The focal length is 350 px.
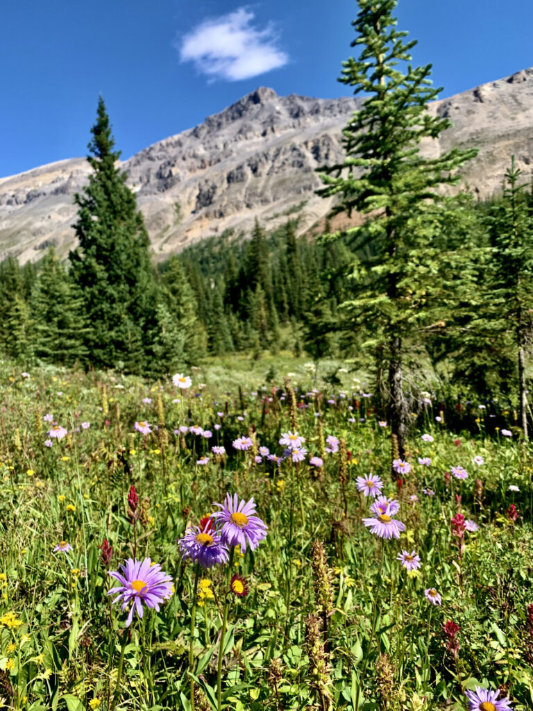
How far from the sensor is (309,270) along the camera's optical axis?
72375mm

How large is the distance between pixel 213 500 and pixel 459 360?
6615 mm

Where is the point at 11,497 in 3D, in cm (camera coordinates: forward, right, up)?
(264, -193, -108)

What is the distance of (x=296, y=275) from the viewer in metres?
72.5

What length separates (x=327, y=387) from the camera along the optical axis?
917 centimetres

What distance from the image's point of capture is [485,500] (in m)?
4.00

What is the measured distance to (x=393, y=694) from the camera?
1.51 m

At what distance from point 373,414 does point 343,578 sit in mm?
4250

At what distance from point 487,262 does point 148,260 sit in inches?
596

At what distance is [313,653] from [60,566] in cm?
187

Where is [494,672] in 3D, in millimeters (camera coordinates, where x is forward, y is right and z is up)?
(1953, 1278, -1776)

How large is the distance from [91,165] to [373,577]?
2159cm

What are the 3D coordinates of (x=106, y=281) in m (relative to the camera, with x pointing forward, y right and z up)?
(15.16, -6.96, 3.22)

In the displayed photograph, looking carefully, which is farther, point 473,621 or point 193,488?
point 193,488

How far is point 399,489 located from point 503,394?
23.1 ft

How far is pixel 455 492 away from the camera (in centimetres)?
404

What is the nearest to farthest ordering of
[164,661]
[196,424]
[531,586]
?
[164,661], [531,586], [196,424]

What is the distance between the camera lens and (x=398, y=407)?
5.61m

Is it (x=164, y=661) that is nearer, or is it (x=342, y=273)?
(x=164, y=661)

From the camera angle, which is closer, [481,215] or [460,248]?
[460,248]

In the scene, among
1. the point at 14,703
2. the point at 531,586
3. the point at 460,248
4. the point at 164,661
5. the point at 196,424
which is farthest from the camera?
the point at 460,248

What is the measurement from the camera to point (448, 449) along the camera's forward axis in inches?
227

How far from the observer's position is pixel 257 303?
60344 mm
